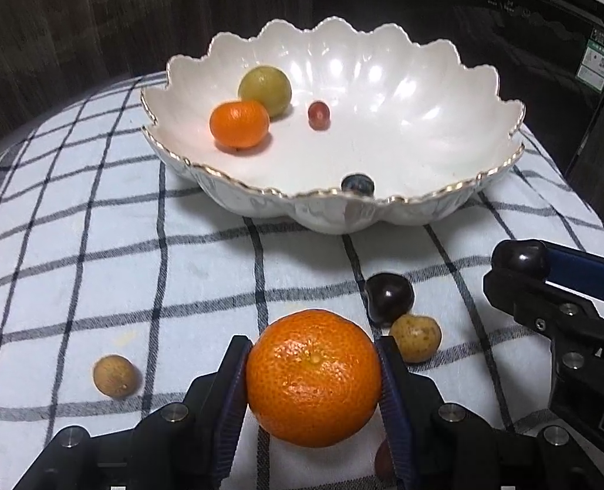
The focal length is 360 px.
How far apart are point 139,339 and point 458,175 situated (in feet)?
0.78

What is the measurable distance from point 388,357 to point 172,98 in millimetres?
254

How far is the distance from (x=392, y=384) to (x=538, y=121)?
0.55 metres

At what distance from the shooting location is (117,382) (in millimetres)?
152

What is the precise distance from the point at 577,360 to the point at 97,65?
692 mm

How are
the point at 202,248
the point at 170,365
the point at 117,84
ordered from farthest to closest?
the point at 117,84 → the point at 202,248 → the point at 170,365

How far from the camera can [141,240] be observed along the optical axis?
228mm

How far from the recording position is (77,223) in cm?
23.8

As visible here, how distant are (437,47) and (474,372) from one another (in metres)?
0.30

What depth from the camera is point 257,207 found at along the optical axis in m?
0.19

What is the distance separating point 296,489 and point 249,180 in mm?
200

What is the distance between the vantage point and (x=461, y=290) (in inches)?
7.92

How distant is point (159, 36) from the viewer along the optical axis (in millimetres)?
539

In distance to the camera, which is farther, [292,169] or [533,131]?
[533,131]

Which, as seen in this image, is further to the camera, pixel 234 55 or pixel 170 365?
pixel 234 55

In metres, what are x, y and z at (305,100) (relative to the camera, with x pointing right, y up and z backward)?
(0.003, 0.141, -0.332)

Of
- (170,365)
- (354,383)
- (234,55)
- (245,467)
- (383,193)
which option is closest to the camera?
(354,383)

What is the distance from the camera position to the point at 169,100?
256 mm

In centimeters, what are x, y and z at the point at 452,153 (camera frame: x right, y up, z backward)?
(12.0, 7.4, -26.5)

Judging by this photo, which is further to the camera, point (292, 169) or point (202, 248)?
point (292, 169)

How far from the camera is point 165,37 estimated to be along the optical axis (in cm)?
54.8

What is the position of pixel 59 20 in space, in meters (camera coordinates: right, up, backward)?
(-0.386, 0.358, -0.391)

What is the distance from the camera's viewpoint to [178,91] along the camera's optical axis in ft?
0.88
